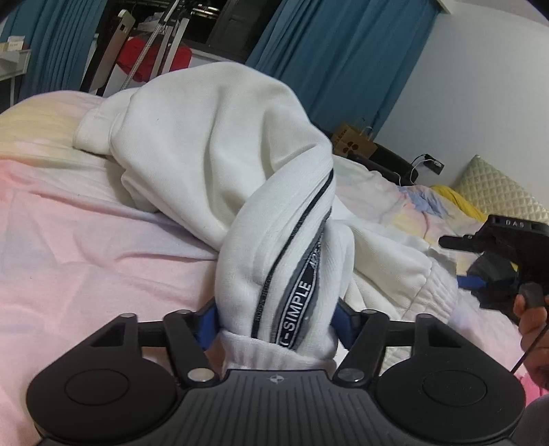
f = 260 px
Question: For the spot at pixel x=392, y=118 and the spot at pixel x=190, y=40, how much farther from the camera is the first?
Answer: 0.64 metres

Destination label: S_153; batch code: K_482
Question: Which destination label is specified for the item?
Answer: The specified destination label is S_153.

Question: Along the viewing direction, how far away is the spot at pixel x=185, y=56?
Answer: 1.13 metres

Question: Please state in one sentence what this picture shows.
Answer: A black gripper is positioned at a bunched white cloth bearing a dark band with the word "SIMPLE", which lies on a pastel-coloured sheet.

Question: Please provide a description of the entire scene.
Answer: A crumpled white cloth with a dark lettered band lies across a pink and pastel sheet, with a black gripper in the foreground. At the right edge, a hand is visible beside another dark device that reaches towards the cloth. Blue curtains and a pale wall appear in the background.

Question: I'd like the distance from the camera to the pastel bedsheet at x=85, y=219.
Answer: 0.19 metres

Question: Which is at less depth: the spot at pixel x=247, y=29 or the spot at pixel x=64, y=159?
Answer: The spot at pixel x=64, y=159

